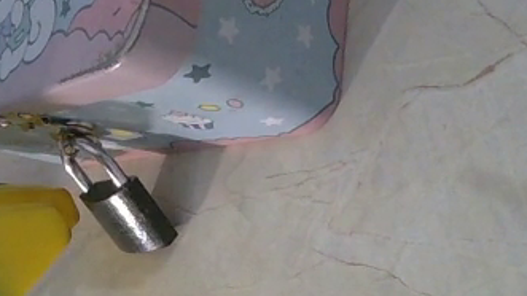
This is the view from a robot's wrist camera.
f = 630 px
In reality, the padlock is 0.8 inches wide.
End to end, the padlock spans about 2.0 inches.
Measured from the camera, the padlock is 8.8 inches away.
